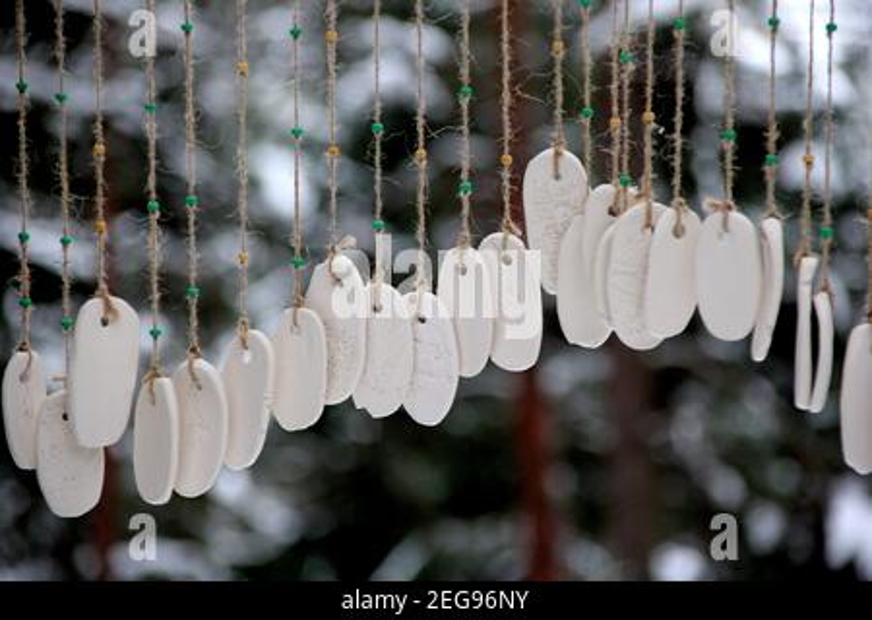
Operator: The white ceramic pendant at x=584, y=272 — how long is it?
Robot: 7.8 centimetres
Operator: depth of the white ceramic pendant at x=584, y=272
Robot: 88.7 centimetres
